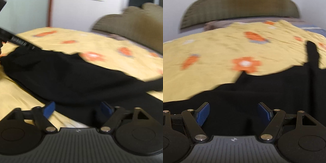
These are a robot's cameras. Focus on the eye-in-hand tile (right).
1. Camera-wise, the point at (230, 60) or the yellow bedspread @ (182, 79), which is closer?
The yellow bedspread @ (182, 79) is nearer.
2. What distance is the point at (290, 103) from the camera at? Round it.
It's roughly 21 cm from the lens.
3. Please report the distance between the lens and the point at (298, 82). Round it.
26 cm or so.
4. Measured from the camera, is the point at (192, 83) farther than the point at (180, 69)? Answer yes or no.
no
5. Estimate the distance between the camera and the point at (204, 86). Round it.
27 cm.
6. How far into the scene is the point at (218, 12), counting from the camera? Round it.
About 114 cm.
